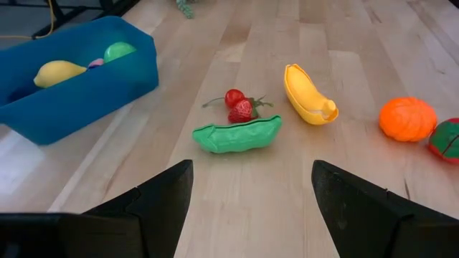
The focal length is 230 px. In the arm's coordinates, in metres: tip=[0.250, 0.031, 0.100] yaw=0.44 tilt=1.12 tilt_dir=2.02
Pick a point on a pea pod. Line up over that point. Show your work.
Pea pod: at (238, 137)
Going straight down, the gripper lands at: (247, 247)
Gap right in the picture: about -0.005 m
Gap up in the picture: about 0.094 m
Picture right, in the arm's axes = (cos(yaw), sin(yaw)) = (cos(0.44), sin(0.44)) = (0.905, 0.426)
Picture up, in the arm's axes = (-sin(yaw), cos(yaw)) = (-0.426, 0.905)
Move = gap right * picture right + gap up * picture up = -0.005 * (0.905, 0.426) + 0.094 * (-0.426, 0.905) = (-0.045, 0.083) m
Goal = tip + move = (0.250, 0.031) + (-0.045, 0.083) = (0.205, 0.114) m
Distance to move = sqrt((-0.045)^2 + 0.083^2) = 0.094 m
Lined up before the move (within 0.02 m)? 0.094 >= 0.02, so no
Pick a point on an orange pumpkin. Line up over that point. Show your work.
Orange pumpkin: at (407, 115)
Going straight down, the gripper lands at: (247, 247)
Gap right in the picture: about 0.166 m
Gap up in the picture: about 0.112 m
Picture right, in the arm's axes = (cos(yaw), sin(yaw)) = (cos(0.44), sin(0.44)) = (0.905, 0.426)
Picture up, in the arm's axes = (-sin(yaw), cos(yaw)) = (-0.426, 0.905)
Move = gap right * picture right + gap up * picture up = 0.166 * (0.905, 0.426) + 0.112 * (-0.426, 0.905) = (0.103, 0.172) m
Goal = tip + move = (0.250, 0.031) + (0.103, 0.172) = (0.353, 0.203) m
Distance to move = sqrt(0.103^2 + 0.172^2) = 0.200 m
Lined up before the move (within 0.02 m)? 0.200 >= 0.02, so no
